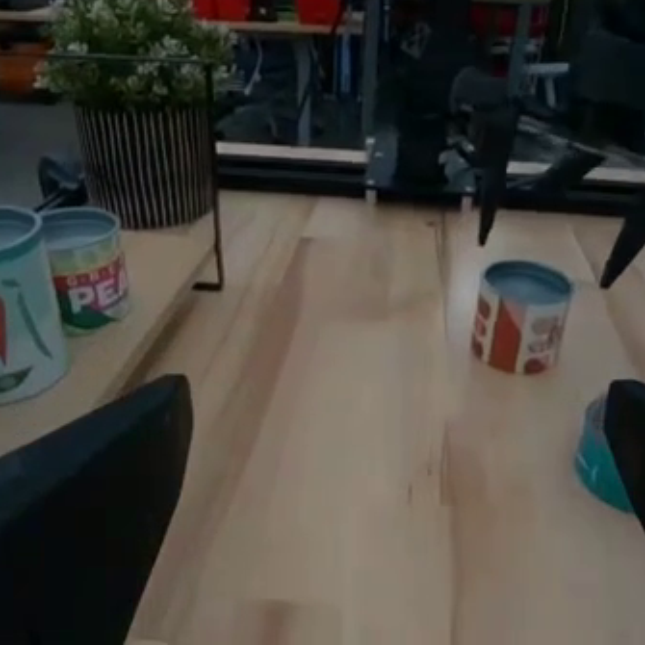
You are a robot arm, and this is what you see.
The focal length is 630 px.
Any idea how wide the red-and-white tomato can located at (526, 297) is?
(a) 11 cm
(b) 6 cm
b
